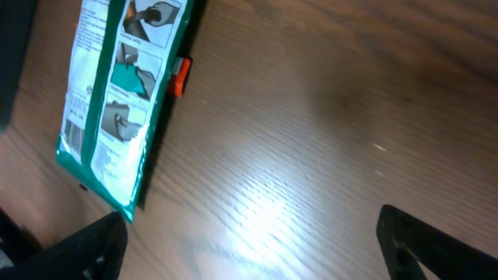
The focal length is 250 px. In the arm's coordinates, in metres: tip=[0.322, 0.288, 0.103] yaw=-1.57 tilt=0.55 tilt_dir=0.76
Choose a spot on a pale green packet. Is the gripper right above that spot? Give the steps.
Pale green packet: pixel (130, 30)
Spot straight below the gripper: (301, 179)
Offset right in the image ~ -0.144 m
Offset up in the image ~ 0.122 m
Image right, in the arm's axes = (cos(yaw), sin(yaw)) = (cos(-1.57), sin(-1.57)) = (0.001, -1.000)
Image up, in the arm's axes = (-sin(yaw), cos(yaw)) = (1.000, 0.001)
Move = offset right * image right + offset up * image up = -0.144 * (0.001, -1.000) + 0.122 * (1.000, 0.001) = (0.122, 0.144) m
Goal = tip + move = (0.322, 0.288) + (0.122, 0.144) = (0.444, 0.432) m
Length of the move = sqrt(0.122**2 + 0.144**2) = 0.189 m
Lined up (within 0.02 m)? 0.189 >= 0.02, so no
